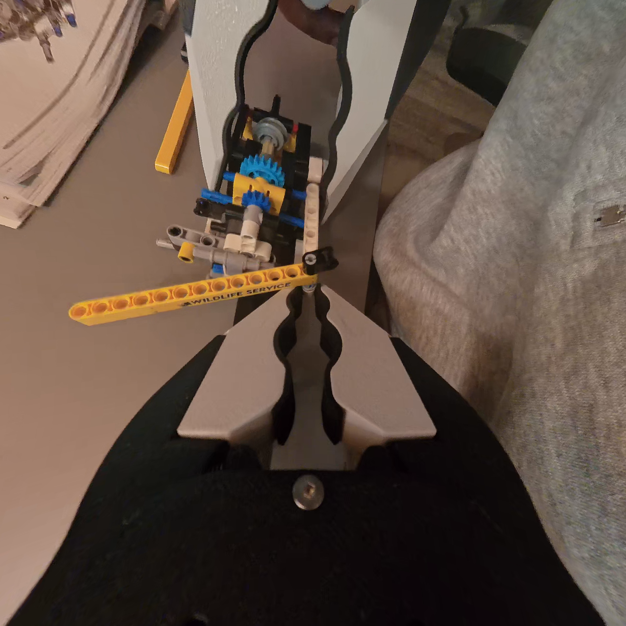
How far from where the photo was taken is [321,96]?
22.3cm

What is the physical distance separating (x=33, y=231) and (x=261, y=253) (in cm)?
12.8

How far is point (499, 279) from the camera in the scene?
15.4cm

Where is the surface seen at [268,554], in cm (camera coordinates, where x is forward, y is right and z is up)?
(4.3, -0.7, -3.9)

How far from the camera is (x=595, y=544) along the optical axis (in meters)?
0.084

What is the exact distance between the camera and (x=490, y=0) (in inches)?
8.33

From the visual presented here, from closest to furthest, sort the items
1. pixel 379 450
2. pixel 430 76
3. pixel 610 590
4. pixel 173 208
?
pixel 379 450
pixel 610 590
pixel 173 208
pixel 430 76

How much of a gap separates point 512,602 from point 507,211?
175mm

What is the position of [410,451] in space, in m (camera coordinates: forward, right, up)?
(0.061, 0.023, -0.032)

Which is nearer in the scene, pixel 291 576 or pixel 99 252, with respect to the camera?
pixel 291 576

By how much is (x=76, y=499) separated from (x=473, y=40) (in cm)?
50.6

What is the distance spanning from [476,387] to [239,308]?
5.63 inches

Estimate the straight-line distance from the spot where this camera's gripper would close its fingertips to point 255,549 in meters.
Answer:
0.122

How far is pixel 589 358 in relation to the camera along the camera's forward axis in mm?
92

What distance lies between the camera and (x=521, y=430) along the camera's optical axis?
107 millimetres

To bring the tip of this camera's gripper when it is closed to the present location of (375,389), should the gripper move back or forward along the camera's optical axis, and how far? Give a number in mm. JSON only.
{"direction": "back", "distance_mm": 77}

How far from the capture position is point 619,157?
0.098 meters

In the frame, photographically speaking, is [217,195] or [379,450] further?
[217,195]

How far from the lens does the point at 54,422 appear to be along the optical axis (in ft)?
0.415

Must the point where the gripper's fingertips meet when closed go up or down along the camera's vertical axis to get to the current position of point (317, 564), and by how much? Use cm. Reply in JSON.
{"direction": "down", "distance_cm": 5.4}

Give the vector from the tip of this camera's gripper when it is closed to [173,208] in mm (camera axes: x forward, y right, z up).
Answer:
(14, -89, 52)

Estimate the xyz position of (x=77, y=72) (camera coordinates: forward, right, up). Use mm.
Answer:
(162, -146, 149)

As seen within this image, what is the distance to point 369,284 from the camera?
205 mm

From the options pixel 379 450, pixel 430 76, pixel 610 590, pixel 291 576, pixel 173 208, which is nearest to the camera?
pixel 291 576

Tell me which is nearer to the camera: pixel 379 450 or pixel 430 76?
pixel 379 450

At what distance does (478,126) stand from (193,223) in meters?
1.840

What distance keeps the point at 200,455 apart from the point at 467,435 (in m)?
0.064
